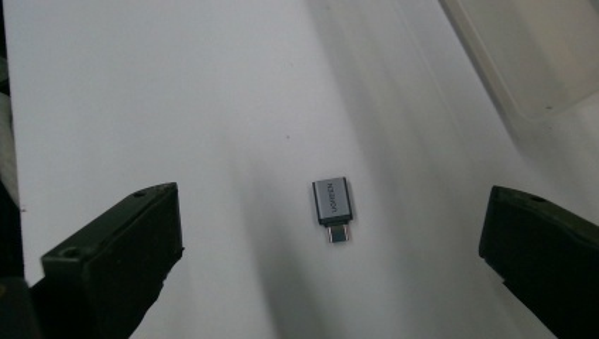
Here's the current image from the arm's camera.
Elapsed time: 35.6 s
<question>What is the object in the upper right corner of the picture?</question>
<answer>A translucent plastic container</answer>
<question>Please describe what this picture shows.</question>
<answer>The picture shows a small grey adapter lying on a pale surface between two dark gripper fingers, with part of a translucent plastic container at the upper right.</answer>
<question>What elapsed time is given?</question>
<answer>The elapsed time given is 35.6 seconds.</answer>
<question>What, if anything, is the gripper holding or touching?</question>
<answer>The gripper does not appear to be holding anything.</answer>
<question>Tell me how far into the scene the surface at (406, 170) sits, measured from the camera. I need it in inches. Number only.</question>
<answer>5.3</answer>
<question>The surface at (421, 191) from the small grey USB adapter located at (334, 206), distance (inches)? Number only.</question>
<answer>1.5</answer>
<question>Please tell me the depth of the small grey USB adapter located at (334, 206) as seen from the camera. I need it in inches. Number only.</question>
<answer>5.0</answer>
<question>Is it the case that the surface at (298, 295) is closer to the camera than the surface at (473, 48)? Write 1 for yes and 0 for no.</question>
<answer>1</answer>
